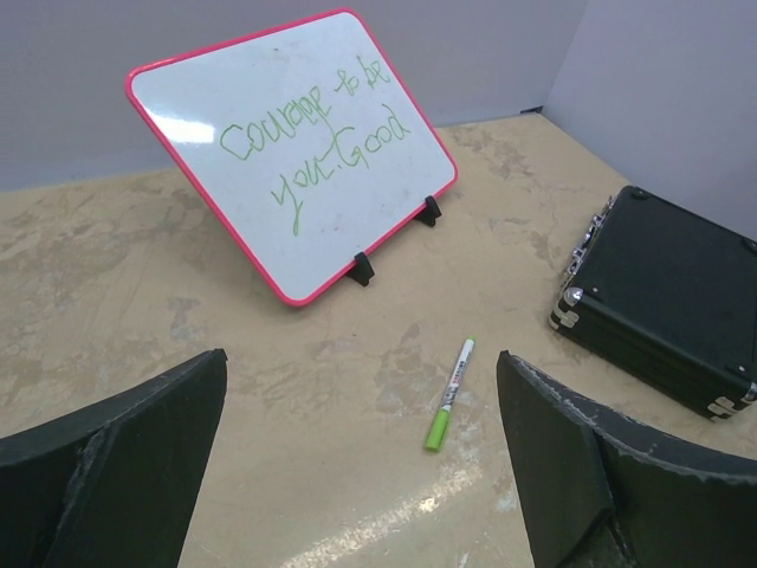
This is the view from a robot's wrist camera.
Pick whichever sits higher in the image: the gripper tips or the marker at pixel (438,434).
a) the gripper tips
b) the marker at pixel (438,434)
a) the gripper tips
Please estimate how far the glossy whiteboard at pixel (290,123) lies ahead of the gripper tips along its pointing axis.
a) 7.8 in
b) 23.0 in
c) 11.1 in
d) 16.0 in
d) 16.0 in
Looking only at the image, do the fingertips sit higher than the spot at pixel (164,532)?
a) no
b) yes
b) yes
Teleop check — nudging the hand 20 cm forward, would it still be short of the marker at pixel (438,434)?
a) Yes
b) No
b) No
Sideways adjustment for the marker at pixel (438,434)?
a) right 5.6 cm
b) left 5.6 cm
a) right 5.6 cm
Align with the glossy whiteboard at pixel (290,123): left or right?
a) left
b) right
a) left
